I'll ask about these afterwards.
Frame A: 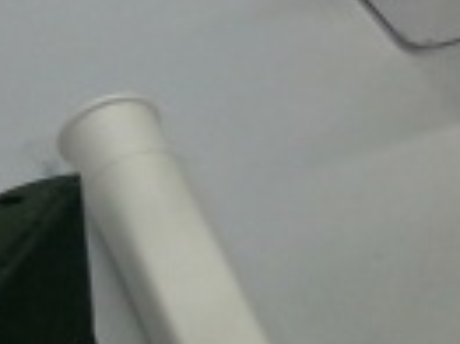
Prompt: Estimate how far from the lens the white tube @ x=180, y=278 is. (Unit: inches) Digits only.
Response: 6.5

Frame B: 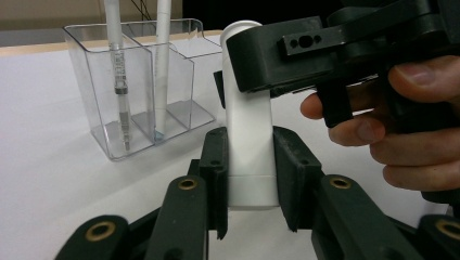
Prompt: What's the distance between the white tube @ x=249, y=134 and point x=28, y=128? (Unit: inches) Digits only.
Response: 9.9

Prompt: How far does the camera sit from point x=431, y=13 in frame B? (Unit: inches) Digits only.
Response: 3.4

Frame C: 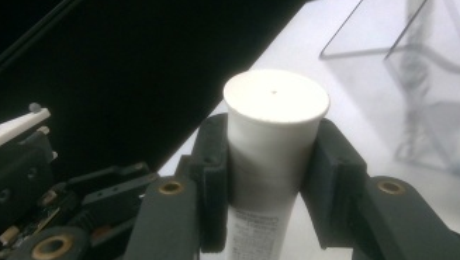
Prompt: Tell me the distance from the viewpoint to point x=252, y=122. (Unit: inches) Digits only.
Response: 2.8

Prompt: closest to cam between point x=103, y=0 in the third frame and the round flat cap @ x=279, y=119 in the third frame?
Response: round flat cap @ x=279, y=119 in the third frame

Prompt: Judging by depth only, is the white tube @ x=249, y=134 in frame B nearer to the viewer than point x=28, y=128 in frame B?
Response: yes

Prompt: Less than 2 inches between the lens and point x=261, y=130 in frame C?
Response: no

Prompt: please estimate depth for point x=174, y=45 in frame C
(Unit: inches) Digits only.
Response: 48.9

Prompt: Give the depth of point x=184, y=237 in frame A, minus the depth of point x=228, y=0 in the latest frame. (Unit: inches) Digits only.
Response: -44.6

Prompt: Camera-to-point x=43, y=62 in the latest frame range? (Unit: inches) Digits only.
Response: 41.4

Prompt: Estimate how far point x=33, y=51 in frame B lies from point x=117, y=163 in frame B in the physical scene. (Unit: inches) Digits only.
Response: 13.8

